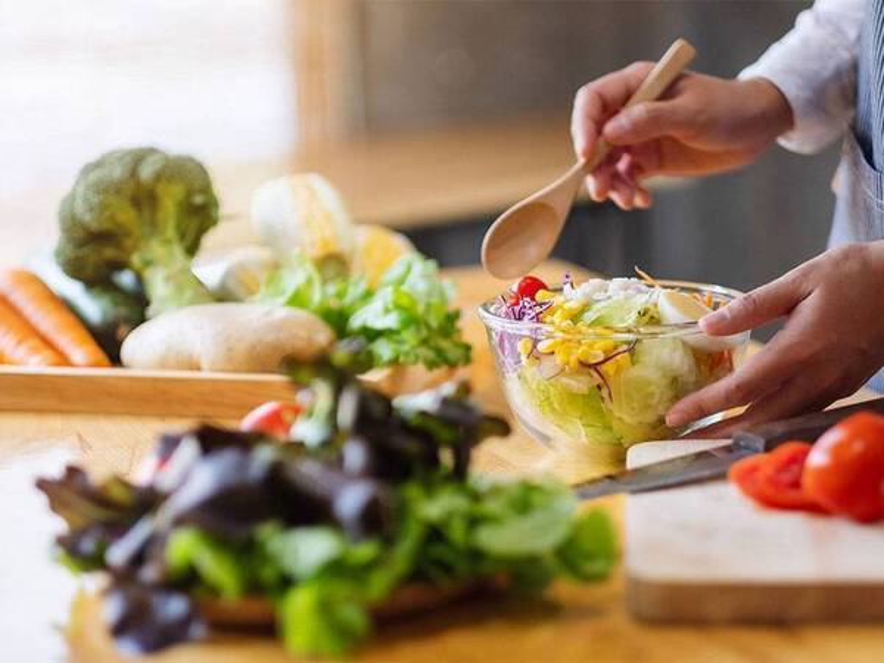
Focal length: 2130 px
The estimated length of the salad greens on table at pixel (x=321, y=517) is 0.9 feet.
Taking its longest dimension, the potato measures about 0.5 feet.
In reality, the broccoli floret is 0.3 feet wide.
